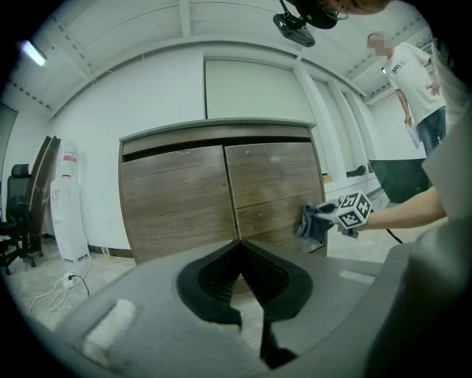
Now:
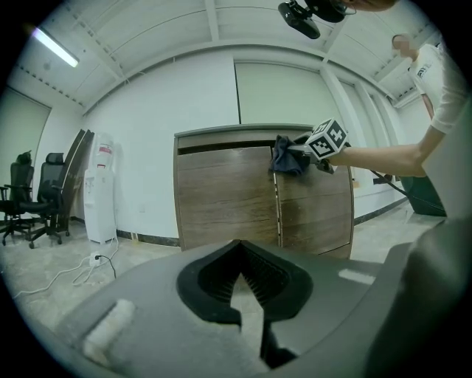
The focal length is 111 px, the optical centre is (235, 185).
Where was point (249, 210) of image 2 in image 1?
[202, 222]
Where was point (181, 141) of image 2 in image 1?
[127, 146]
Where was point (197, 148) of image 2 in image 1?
[142, 153]
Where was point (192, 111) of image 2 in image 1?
[156, 111]
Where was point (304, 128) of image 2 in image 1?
[268, 122]
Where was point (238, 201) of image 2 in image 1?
[188, 211]
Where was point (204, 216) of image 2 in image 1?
[154, 231]
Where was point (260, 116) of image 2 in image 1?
[229, 114]
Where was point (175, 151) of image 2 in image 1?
[119, 158]
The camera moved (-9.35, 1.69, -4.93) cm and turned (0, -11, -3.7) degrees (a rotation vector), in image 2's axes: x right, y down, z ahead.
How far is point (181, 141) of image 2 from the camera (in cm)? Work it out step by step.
Match in image 1: (127, 146)
Lens distortion: too large to triangulate
Estimated depth ≈ 40.2 cm
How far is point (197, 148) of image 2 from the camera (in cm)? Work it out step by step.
Match in image 1: (142, 153)
Lens distortion: too large to triangulate
Estimated depth ≈ 40.3 cm
